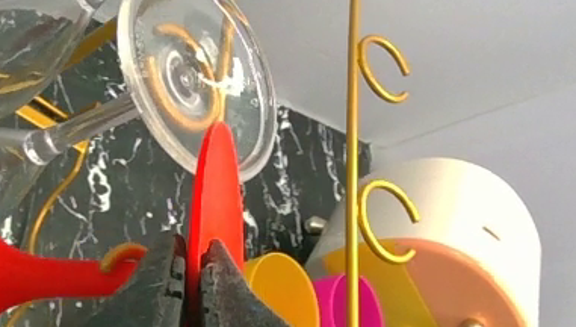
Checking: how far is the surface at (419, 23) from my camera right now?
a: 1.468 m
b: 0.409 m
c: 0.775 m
c
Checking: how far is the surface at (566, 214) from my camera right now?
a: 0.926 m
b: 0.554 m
a
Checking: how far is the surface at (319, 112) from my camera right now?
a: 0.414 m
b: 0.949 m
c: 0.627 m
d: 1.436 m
b
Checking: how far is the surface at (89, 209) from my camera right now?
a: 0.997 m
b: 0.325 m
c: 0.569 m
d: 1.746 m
c
